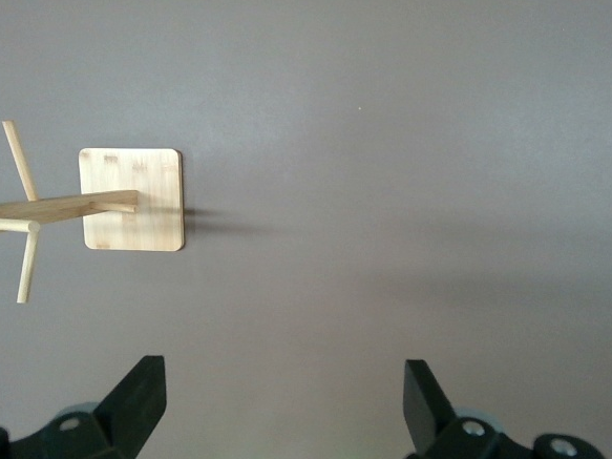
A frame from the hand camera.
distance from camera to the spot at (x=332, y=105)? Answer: around 0.606m
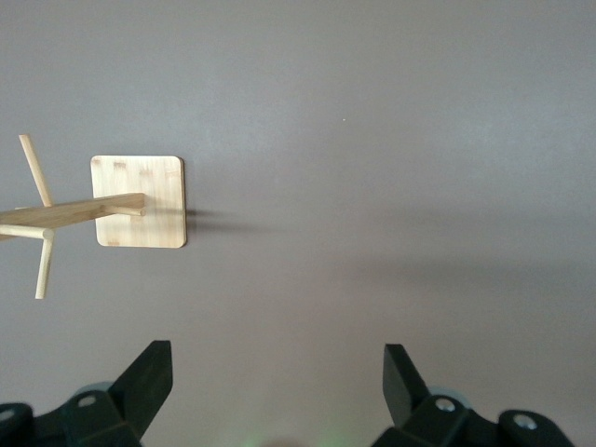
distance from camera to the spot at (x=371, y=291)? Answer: around 0.641m
